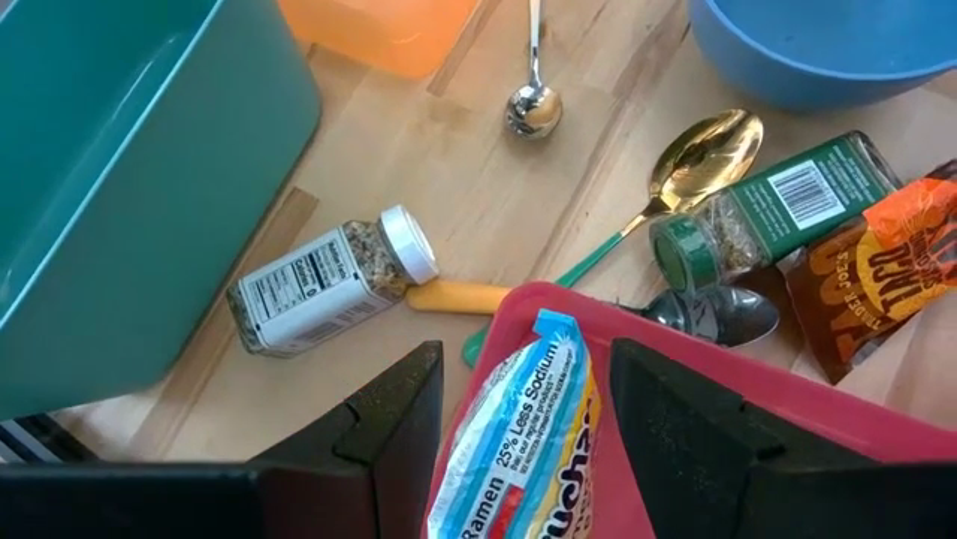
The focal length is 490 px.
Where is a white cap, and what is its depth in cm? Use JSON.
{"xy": [408, 246], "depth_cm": 25.0}
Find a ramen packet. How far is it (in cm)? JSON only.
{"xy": [515, 434], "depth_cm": 15.9}
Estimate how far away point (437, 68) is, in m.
0.32
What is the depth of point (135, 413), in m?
0.30
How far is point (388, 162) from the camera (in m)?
0.31
